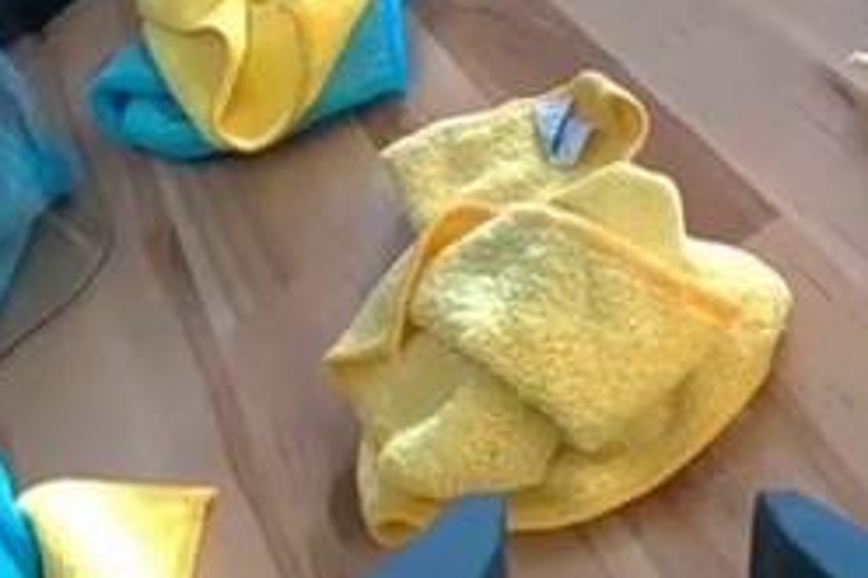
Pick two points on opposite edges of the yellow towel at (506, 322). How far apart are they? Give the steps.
Actual size ≈ 12.6 cm
Edge pixels: (335, 380), (726, 249)
Apparent size = √((726 − 335)² + (380 − 249)²) = 412 px
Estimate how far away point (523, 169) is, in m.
0.349
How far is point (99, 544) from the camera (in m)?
0.347
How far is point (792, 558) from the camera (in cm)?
9.0
